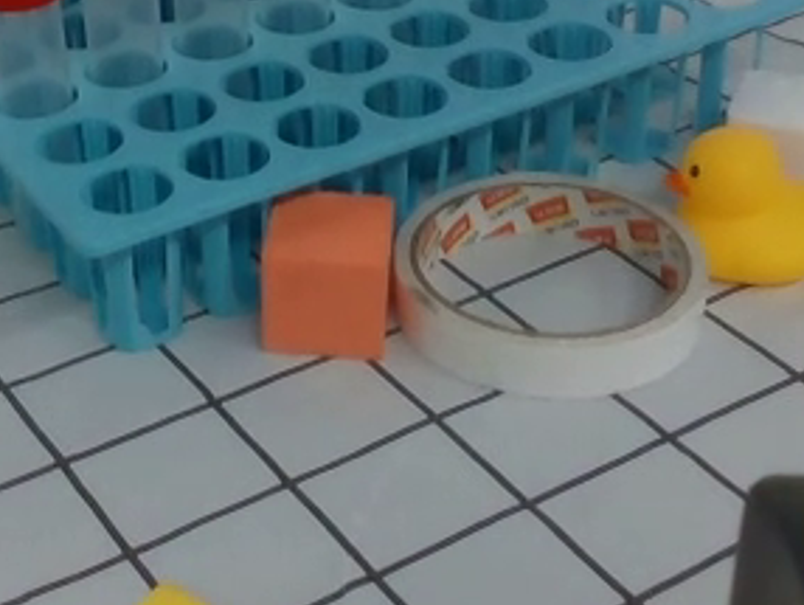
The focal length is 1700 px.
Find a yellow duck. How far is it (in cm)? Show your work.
Position in the image: (768, 229)
Opposite edges: (710, 272), (784, 172)
Size in pixels = √((784 - 710)² + (272 - 172)²) = 124 px
Physical size ≈ 3.8 cm
Distance = focal length · physical size / size in pixels = 1700 · 3.8 / 124 = 52.1 cm
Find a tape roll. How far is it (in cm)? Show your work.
Position in the image: (476, 341)
Opposite edges: (394, 285), (707, 285)
Size in pixels = 707 - 394 = 313 px
Physical size ≈ 9.1 cm
Distance = focal length · physical size / size in pixels = 1700 · 9.1 / 313 = 49.4 cm
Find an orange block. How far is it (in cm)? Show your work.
Position in the image: (327, 251)
Opposite edges: (321, 352), (330, 192)
Size in pixels = √((330 - 321)² + (352 - 192)²) = 160 px
Physical size ≈ 4.8 cm
Distance = focal length · physical size / size in pixels = 1700 · 4.8 / 160 = 51.0 cm
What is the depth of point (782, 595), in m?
0.103
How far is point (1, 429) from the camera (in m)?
0.482
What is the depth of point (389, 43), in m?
0.567
